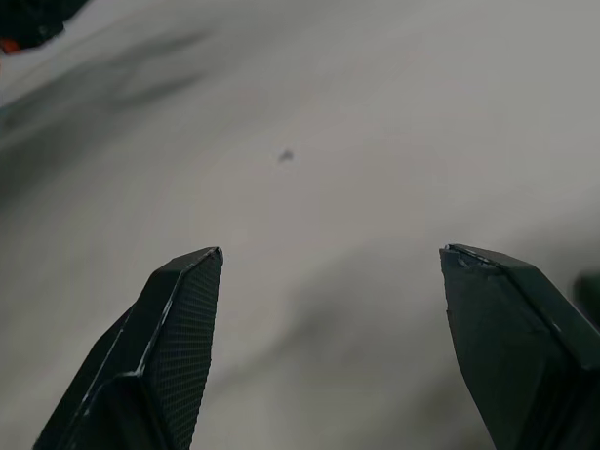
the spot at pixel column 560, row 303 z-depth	2.6 inches
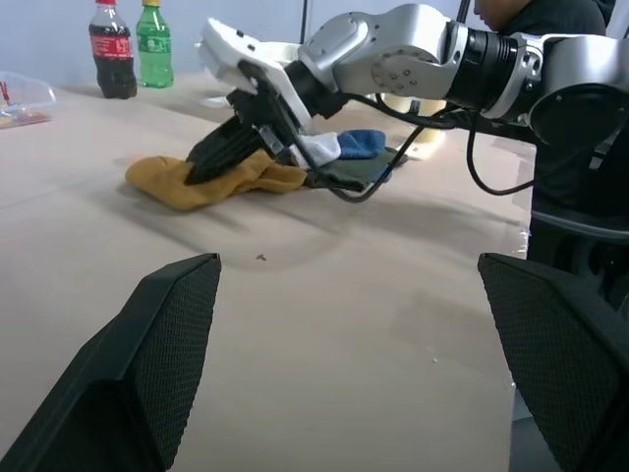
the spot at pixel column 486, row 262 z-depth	4.0 inches
